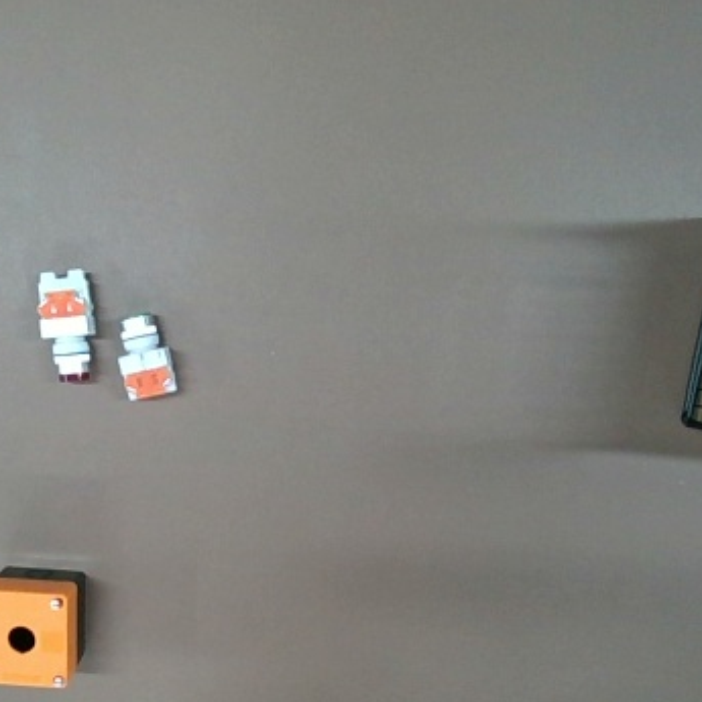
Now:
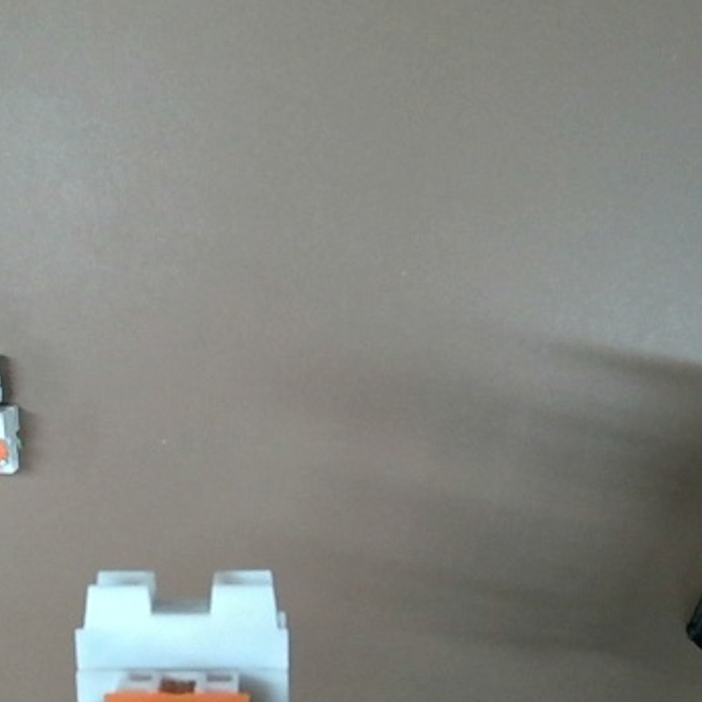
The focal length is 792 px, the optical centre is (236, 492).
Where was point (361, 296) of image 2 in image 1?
[388, 223]
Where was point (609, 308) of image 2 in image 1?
[563, 195]
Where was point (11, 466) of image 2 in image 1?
[173, 386]
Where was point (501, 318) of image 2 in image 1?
[489, 218]
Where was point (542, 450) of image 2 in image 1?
[539, 305]
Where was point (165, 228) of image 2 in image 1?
[249, 206]
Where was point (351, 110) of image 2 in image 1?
[357, 103]
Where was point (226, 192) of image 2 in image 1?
[285, 173]
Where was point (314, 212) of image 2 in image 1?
[346, 174]
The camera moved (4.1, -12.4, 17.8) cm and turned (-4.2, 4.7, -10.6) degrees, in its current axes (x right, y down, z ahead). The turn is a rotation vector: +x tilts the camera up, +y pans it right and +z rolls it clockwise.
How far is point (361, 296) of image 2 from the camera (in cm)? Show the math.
Same point in image 1: (388, 223)
Lens distortion: small
Without the rotation = (388, 223) rotated by (4.2, -4.7, 10.6) degrees = (378, 189)
Disparity in y = 189 - 296 = -107 px
Pixels from centre = 189 - 492 = -303 px
Depth = (focal length * move down - pixels from centre * move ahead) / disparity = (792 * (-12.4) - (-303) * 17.8) / (-107) = (-9820.8 - (-5393.4)) / (-107) = -4427.4 / (-107) = 41.4 cm
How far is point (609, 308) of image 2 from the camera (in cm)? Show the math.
Same point in image 1: (563, 195)
Lens distortion: small
Without the rotation = (563, 195) rotated by (4.2, -4.7, 10.6) degrees = (551, 198)
Disparity in y = 198 - 308 = -110 px
Pixels from centre = 198 - 492 = -294 px
Depth = (focal length * move down - pixels from centre * move ahead) / disparity = (792 * (-12.4) - (-294) * 17.8) / (-110) = (-9820.8 - (-5233.2)) / (-110) = -4587.6 / (-110) = 41.7 cm
